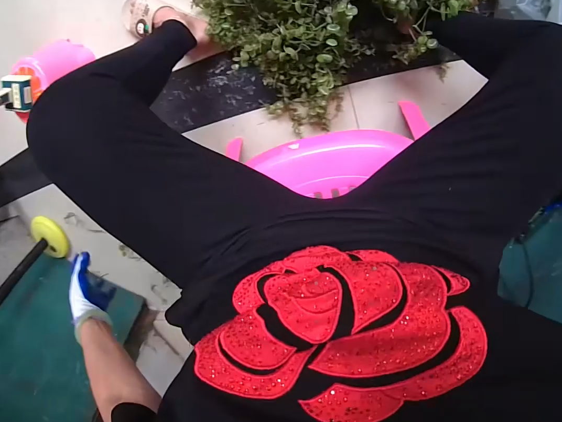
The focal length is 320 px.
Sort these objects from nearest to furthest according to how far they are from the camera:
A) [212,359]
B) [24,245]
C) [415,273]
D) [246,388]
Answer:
1. [246,388]
2. [212,359]
3. [415,273]
4. [24,245]

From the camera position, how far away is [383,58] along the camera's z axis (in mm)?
584

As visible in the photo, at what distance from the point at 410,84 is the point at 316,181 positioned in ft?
1.24

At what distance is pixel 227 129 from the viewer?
739 mm

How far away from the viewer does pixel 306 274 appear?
0.833 feet

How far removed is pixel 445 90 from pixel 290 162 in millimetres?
446

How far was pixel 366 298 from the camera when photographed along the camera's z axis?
0.696ft

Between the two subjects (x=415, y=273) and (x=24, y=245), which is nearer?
(x=415, y=273)

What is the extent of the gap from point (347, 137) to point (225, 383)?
0.39 meters

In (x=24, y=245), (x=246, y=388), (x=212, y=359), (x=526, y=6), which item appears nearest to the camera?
(x=246, y=388)

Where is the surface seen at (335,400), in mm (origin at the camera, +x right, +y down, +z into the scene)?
(30, 109, 159)

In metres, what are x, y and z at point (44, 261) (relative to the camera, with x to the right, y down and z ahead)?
(-0.957, 0.231, 1.039)

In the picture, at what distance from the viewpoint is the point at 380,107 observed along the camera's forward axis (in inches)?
27.02

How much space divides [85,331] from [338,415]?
1.468 feet

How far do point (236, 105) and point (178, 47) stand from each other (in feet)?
0.80

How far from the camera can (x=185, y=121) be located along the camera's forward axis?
0.73 m

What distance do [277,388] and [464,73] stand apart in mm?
728

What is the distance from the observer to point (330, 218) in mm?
334

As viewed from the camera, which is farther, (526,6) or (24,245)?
(24,245)

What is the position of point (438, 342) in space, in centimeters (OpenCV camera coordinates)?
(9.5, 8.2, 16.8)

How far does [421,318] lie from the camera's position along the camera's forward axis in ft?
0.61

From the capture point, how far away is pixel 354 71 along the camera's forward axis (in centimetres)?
62.3

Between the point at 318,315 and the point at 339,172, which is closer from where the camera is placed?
the point at 318,315
